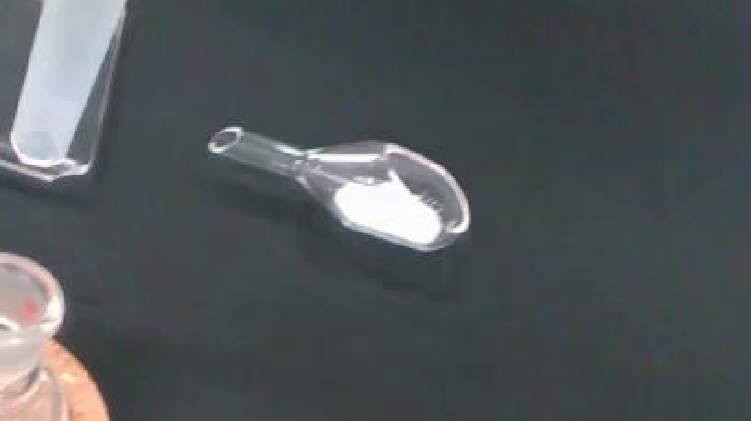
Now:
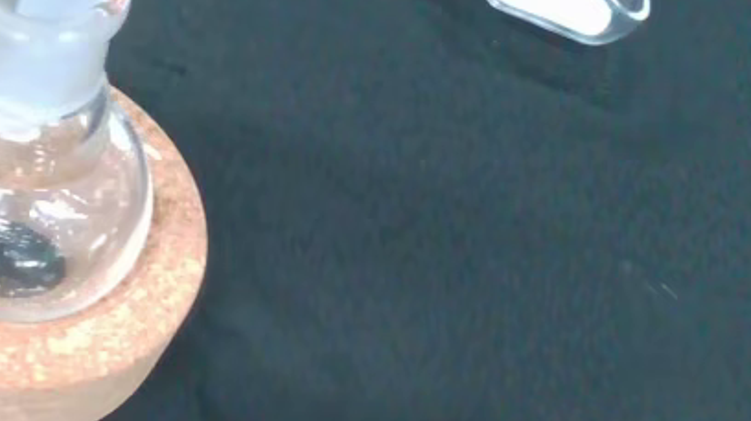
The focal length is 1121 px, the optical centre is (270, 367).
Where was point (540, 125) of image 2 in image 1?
[383, 318]
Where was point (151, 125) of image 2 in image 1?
[69, 357]
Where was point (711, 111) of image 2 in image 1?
[525, 294]
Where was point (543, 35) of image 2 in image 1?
[387, 247]
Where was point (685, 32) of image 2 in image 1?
[504, 231]
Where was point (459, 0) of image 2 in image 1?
[316, 225]
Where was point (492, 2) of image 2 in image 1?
[345, 224]
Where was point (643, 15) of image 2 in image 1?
[462, 228]
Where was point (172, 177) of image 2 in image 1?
[83, 396]
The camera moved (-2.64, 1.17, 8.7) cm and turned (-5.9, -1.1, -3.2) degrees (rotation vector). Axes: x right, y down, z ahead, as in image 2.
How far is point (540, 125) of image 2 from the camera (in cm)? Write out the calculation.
Match in image 1: (383, 318)
Lens distortion: small
Without the rotation = (383, 318) rotated by (5.9, 1.1, 3.2) degrees = (412, 208)
Parallax in x = 412 − 540 = -128 px
Pixels from centre = 412 − 270 = 142 px
Depth = (focal length × move right − pixels from centre × move ahead) ÷ parallax = (1121 × (-2.64) − 142 × 8.7) ÷ (-128) = (-2959.44 − 1235.4) ÷ (-128) = -4194.84 ÷ (-128) = 32.8 cm
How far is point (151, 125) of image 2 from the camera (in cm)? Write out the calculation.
Match in image 1: (69, 357)
Lens distortion: small
Without the rotation = (69, 357) rotated by (5.9, 1.1, 3.2) degrees = (94, 231)
Parallax in y = 231 − 125 = 106 px
Pixels from centre = 231 − 367 = -136 px
Depth = (focal length × move down − pixels from centre × move ahead) ÷ parallax = (1121 × 1.17 − (-136) × 8.7) ÷ 106 = (1311.57 − (-1183.2)) ÷ 106 = 2494.77 ÷ 106 = 23.5 cm
